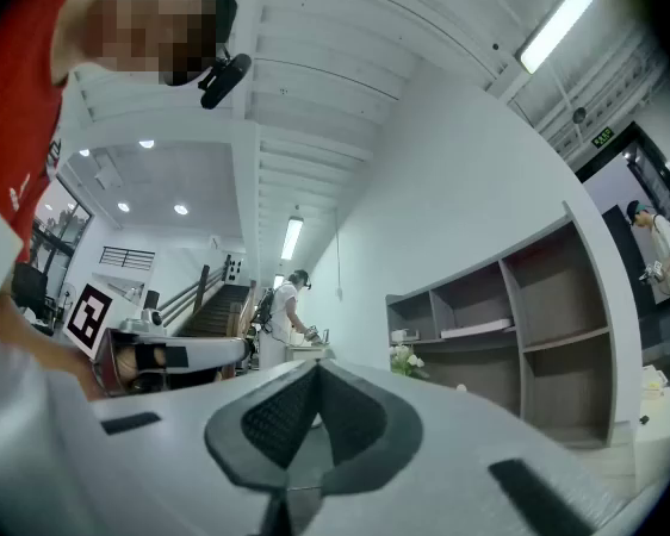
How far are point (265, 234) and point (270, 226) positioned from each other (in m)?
0.236

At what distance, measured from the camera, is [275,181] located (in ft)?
7.101

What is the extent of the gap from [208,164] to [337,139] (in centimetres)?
188.5

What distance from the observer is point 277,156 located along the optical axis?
181.3 cm

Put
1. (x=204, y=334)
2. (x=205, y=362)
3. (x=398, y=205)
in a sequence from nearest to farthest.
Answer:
(x=205, y=362), (x=398, y=205), (x=204, y=334)

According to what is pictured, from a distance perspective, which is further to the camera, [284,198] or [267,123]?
[284,198]

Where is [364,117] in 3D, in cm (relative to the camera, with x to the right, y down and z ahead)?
(30.9, -144.9, 143.7)

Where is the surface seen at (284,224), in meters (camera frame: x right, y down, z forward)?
(-0.859, -0.751, 2.942)

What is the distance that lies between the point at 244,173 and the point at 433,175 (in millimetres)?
1838

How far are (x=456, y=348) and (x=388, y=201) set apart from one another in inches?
44.02

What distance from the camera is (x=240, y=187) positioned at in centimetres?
190.1

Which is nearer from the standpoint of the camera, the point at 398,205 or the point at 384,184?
the point at 398,205

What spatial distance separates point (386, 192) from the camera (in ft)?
4.573

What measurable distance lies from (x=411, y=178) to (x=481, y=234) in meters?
0.665

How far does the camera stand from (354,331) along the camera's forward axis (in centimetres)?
160.4

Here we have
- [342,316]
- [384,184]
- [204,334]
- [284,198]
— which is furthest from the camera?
[204,334]

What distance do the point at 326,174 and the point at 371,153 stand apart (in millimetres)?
682

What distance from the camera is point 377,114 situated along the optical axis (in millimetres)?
1409

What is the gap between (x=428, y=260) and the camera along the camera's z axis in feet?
3.051

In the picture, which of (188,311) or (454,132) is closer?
(454,132)

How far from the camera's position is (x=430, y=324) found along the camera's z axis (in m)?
0.829

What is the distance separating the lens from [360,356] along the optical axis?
56.20 inches

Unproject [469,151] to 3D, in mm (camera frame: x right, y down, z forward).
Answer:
(671, -568, 694)
